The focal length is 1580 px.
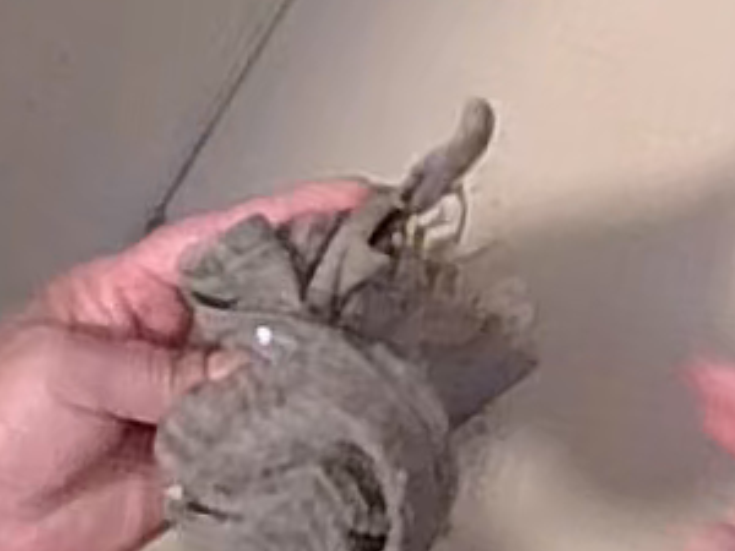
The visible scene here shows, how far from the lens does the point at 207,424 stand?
0.394 meters

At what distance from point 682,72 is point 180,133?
0.188 metres

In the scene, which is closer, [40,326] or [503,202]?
[40,326]

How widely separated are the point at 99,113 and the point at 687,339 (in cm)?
23.5

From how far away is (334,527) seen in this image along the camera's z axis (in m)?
0.402

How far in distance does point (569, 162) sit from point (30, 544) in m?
0.253

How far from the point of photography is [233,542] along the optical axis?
0.396 metres

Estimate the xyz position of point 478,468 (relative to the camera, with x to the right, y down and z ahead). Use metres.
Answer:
(0.041, 0.071, 0.579)

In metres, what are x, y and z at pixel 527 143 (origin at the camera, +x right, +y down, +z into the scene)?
(0.059, -0.048, 0.583)

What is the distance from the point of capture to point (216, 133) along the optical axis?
0.600m

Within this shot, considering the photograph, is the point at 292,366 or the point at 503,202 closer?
the point at 292,366

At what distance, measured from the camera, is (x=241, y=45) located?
0.596 meters

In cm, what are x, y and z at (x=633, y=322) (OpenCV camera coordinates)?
(9.7, 1.7, 58.1)

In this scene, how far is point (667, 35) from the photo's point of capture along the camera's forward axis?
1.921 feet

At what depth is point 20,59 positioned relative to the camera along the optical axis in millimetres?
600

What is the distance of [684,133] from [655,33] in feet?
0.128

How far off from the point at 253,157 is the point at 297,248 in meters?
0.186

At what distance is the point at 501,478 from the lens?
0.579 metres

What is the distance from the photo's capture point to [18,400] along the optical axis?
1.360 feet

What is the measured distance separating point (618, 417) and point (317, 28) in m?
0.182
